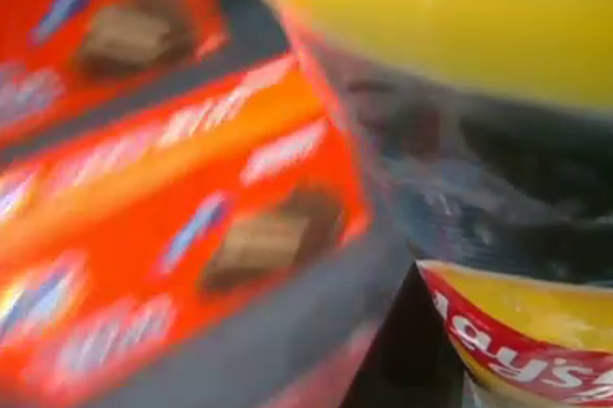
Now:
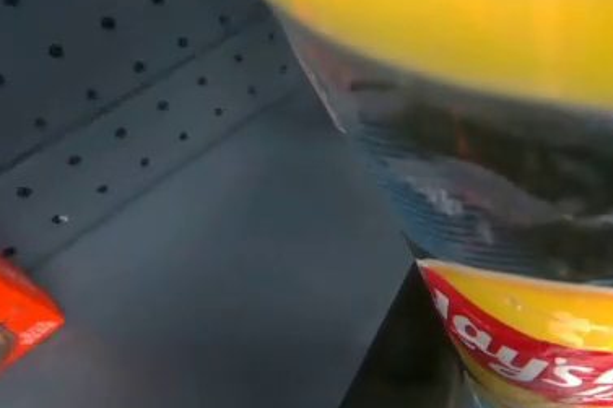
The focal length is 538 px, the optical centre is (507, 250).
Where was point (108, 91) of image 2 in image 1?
out of view
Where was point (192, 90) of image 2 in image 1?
out of view
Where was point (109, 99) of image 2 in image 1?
out of view
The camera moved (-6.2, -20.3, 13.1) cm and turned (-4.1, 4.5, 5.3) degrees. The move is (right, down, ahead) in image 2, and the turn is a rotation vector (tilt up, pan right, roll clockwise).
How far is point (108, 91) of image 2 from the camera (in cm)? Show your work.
In image 1: out of view, so can't triangulate
Depth: about 25.1 cm
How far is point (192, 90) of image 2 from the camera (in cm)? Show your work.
In image 1: out of view, so can't triangulate
Depth: about 28.7 cm
